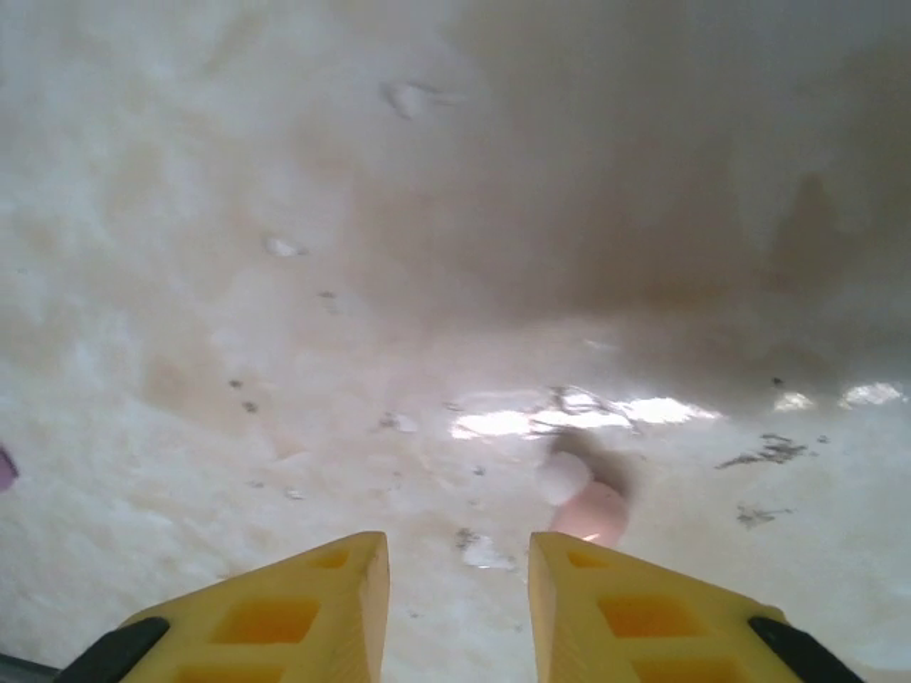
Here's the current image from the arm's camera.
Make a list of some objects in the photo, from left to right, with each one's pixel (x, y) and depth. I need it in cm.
purple object: [9, 473]; 25.7 cm
white ball: [562, 475]; 12.5 cm
pink ball: [598, 514]; 12.1 cm

